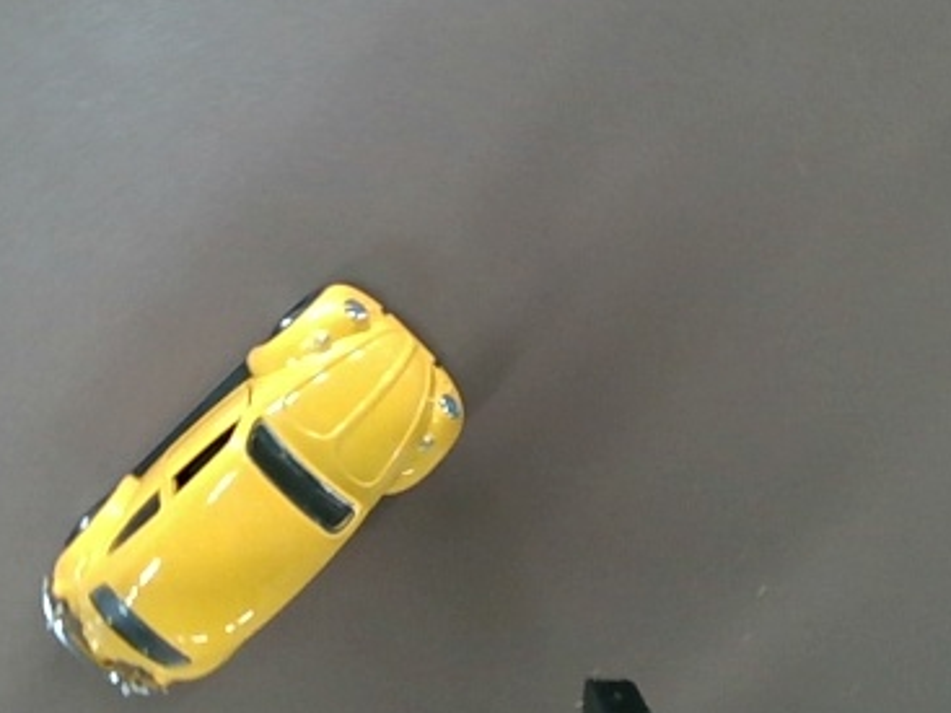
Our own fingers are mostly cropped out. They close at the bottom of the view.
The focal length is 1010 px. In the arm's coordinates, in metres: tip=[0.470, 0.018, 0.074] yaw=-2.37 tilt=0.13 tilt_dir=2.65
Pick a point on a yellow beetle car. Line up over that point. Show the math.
Yellow beetle car: at (255, 488)
Going straight down, the gripper lands at: (294, 572)
Error right in the image: about -0.008 m
Error up in the image: about 0.019 m
Image right, in the arm's axes = (cos(yaw), sin(yaw)) = (cos(-2.37), sin(-2.37)) = (-0.717, -0.697)
Image up, in the arm's axes = (-sin(yaw), cos(yaw)) = (0.697, -0.717)
Move = error right * image right + error up * image up = -0.008 * (-0.717, -0.697) + 0.019 * (0.697, -0.717) = (0.019, -0.008) m
New position = tip + move = (0.470, 0.018) + (0.019, -0.008) = (0.489, 0.010) m
Distance to move = sqrt(0.019^2 + (-0.008)^2) = 0.021 m
Already lined up (within 0.02 m)? 0.021 >= 0.02, so no
